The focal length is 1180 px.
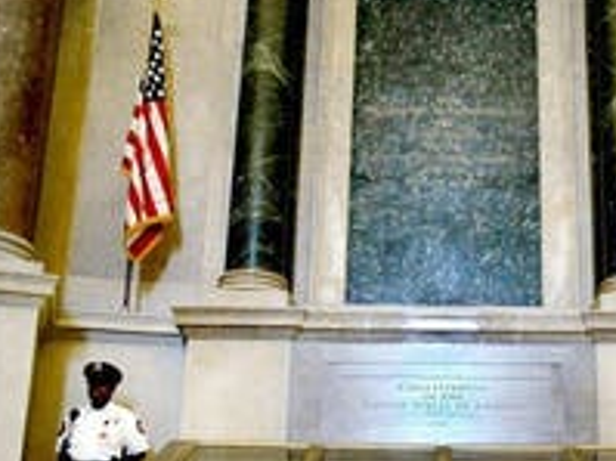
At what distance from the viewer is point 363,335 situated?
8824mm

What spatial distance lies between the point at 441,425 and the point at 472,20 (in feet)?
12.2

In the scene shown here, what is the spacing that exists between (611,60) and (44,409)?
5.09m

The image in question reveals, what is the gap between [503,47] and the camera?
1020cm

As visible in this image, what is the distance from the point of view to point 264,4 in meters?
9.60

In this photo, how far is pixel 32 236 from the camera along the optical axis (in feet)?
26.4

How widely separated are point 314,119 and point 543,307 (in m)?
2.51

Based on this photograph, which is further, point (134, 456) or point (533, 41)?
point (533, 41)

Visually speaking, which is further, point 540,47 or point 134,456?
point 540,47

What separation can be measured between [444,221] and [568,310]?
1316mm

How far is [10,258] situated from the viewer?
7528 millimetres

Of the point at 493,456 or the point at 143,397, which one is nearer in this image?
the point at 493,456

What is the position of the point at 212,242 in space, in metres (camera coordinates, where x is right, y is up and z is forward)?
(-0.74, -0.09, 9.57)

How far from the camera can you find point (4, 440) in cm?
712

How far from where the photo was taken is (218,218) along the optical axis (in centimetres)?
964

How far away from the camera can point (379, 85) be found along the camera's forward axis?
10.2 m

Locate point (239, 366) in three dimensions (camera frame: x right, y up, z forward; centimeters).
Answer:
(-47, -98, 873)

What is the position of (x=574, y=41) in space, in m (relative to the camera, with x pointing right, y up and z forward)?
(2.31, 1.64, 10.04)

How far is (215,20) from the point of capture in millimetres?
10185

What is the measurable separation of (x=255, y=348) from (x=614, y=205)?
2936mm

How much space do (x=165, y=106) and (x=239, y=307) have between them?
1882 mm
